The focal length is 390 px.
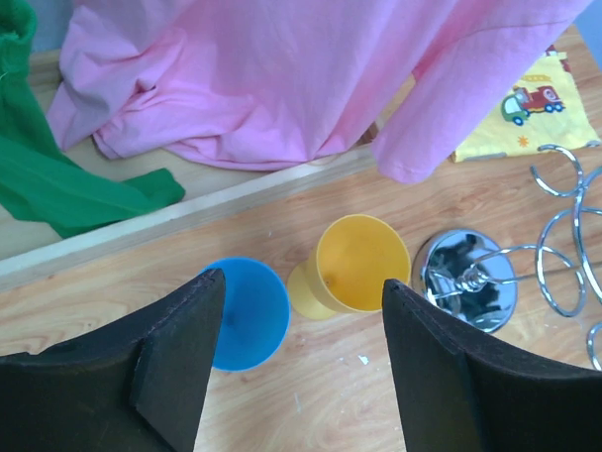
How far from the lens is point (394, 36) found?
307mm

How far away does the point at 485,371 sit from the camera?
0.065 meters

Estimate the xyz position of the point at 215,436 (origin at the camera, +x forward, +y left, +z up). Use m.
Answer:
(0.411, 0.092, -0.227)

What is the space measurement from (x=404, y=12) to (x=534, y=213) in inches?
16.82

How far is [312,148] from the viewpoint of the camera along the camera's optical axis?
46.0 centimetres

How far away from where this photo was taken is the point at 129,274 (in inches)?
17.32

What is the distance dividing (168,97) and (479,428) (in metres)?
0.495

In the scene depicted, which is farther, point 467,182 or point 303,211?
point 467,182

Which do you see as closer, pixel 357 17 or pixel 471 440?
pixel 471 440

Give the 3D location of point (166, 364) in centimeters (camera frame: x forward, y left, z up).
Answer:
(9.1, 3.2, -3.3)

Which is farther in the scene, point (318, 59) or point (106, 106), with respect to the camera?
point (106, 106)

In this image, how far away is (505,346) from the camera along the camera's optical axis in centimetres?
8.4

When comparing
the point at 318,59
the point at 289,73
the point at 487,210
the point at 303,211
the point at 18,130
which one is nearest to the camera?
the point at 18,130

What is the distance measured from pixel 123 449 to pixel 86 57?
0.488 meters

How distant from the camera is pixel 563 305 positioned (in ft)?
1.787

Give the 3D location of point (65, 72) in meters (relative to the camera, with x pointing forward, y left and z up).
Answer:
(0.443, 0.270, 0.175)

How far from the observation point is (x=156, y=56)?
1.503ft

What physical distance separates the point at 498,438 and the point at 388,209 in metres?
0.481

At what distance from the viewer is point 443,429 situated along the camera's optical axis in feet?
0.268

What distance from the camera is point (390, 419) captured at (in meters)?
0.452

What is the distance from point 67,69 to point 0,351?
0.314 metres

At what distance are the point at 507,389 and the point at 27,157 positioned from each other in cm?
28.1

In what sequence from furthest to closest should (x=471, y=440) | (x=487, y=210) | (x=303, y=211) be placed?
(x=487, y=210), (x=303, y=211), (x=471, y=440)
